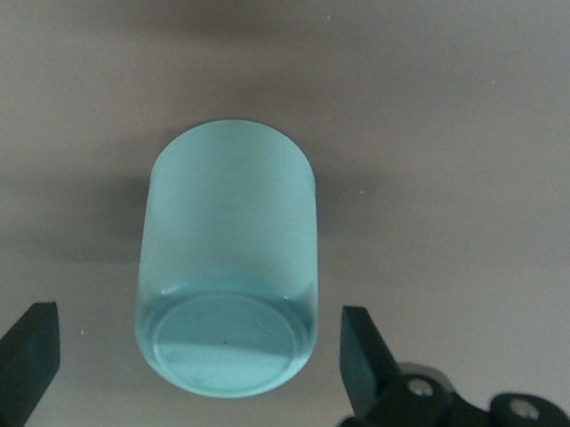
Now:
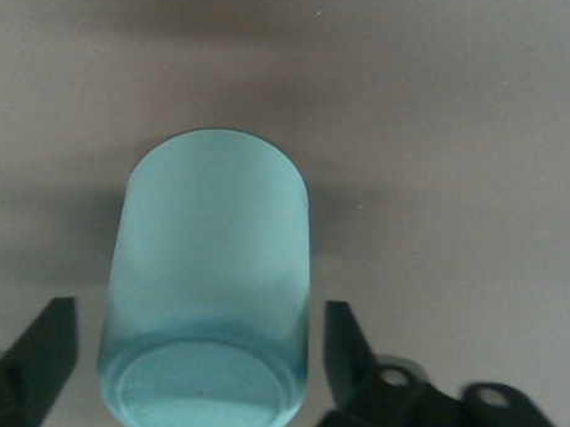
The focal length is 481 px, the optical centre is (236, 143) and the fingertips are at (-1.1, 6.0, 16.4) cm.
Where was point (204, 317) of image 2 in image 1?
[228, 276]
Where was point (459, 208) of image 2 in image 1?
[452, 195]
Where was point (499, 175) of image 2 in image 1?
[489, 165]
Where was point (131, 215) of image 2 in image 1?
[160, 194]
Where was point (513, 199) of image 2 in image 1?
[501, 188]
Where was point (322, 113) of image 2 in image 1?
[329, 106]
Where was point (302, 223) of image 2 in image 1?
[311, 205]
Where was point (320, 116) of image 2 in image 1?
[327, 109]
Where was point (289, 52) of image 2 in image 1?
[299, 52]
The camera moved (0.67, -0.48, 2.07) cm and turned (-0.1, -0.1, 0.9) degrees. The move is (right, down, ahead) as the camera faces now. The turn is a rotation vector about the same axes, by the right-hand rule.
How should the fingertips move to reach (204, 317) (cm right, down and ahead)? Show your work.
In image 1: (228, 276)
Lens distortion: small
Corrected for the turn = (228, 276) rotated by (0.1, 0.1, -0.9) degrees = (231, 275)
Disparity in y = 275 − 317 = -42 px
Pixels from centre = 275 − 143 = 132 px
Depth = (focal length × move down − pixels from centre × move ahead) / disparity = (481 × (-0.48) − 132 × 2.07) / (-42) = (-230.88 − 273.24) / (-42) = -504.12 / (-42) = 12.0 cm
Right of the camera = (x − centre x) × depth / focal length = (204 − 236) × 12.0 / 481 = -0.8 cm
Down from the camera = (y − centre y) × depth / focal length = (317 − 143) × 12.0 / 481 = 4.3 cm
From the fingertips = (right, down, depth) − fingertips = (-0.8, 4.3, 12.0) − (-1.1, 6.0, 16.4) = (0.3, -1.7, -4.4) cm
Between the fingers? no
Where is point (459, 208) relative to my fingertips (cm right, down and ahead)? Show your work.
In image 1: (452, 195)
Lens distortion: small
Corrected for the turn = (452, 195) rotated by (0.1, 0.1, -0.9) degrees = (454, 191)
Disparity in y = 191 − 208 = -17 px
Pixels from centre = 191 − 143 = 48 px
Depth = (focal length × move down − pixels from centre × move ahead) / disparity = (481 × (-0.48) − 48 × 2.07) / (-17) = (-230.88 − 99.36) / (-17) = -330.24 / (-17) = 19.4 cm
Right of the camera = (x − centre x) × depth / focal length = (459 − 236) × 19.4 / 481 = 9.0 cm
Down from the camera = (y − centre y) × depth / focal length = (208 − 143) × 19.4 / 481 = 2.6 cm
From the fingertips = (right, down, depth) − fingertips = (9.0, 2.6, 19.4) − (-1.1, 6.0, 16.4) = (10.1, -3.4, 3.0) cm
Between the fingers? no
